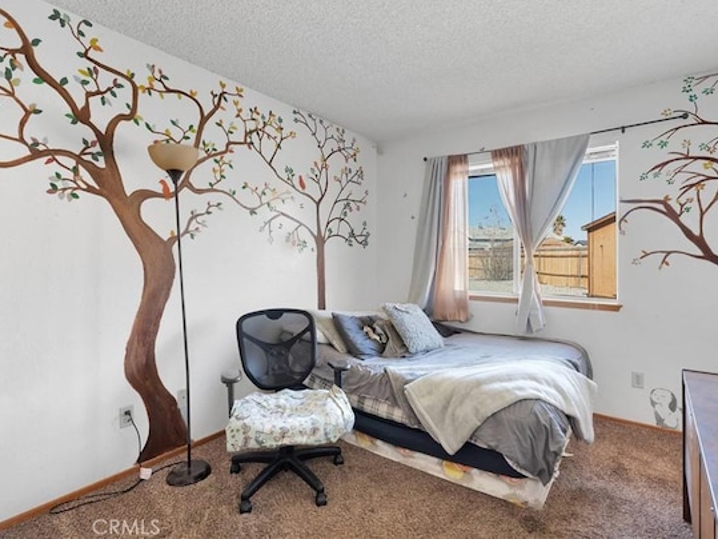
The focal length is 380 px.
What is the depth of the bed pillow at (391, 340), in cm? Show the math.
Edges: (384, 318), (395, 357)
Physical span ~ 31.8 cm
Span in pixels = sqrt((395 - 384)**2 + (357 - 318)**2) = 41 px
Distance = focal length * physical span / span in pixels = 380 * 31.8 / 41 = 294.7 cm
